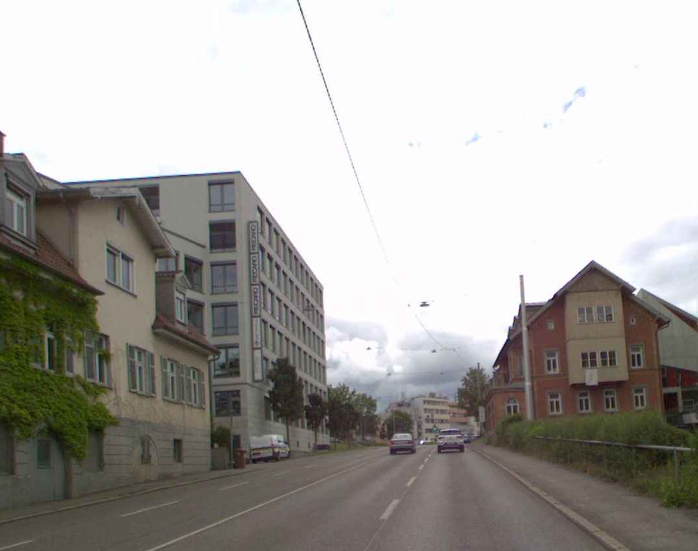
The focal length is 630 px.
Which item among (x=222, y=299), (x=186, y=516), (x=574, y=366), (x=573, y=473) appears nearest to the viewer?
(x=186, y=516)

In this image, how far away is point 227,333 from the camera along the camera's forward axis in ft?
175

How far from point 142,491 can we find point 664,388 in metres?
49.9

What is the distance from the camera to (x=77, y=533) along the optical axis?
1156 cm

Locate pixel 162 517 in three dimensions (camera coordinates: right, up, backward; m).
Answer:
(-3.73, -4.83, -12.74)

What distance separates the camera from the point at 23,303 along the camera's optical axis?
1975 cm

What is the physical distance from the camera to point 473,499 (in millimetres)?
12461

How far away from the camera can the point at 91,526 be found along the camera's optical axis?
12260 mm

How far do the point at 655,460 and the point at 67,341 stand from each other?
58.8 ft

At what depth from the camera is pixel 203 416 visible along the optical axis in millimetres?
31296

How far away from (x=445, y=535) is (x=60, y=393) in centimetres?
1575

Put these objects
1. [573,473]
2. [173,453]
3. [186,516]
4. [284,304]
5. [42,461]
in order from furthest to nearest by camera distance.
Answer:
[284,304] > [173,453] > [42,461] > [573,473] > [186,516]

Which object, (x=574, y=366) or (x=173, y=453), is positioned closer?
(x=173, y=453)

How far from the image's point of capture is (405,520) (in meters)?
9.87

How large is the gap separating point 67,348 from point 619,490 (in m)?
17.2

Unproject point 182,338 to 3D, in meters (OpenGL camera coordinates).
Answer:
(-7.07, -2.87, -29.30)

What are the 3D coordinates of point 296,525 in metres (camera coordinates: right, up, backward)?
(-0.85, -4.02, -10.02)

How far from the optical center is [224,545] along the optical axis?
28.1 ft

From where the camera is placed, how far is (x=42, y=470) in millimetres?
19433

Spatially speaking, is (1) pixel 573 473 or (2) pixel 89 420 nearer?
(1) pixel 573 473

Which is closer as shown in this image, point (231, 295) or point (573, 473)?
point (573, 473)

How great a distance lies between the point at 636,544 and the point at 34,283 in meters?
18.6

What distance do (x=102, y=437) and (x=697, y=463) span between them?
19.3m
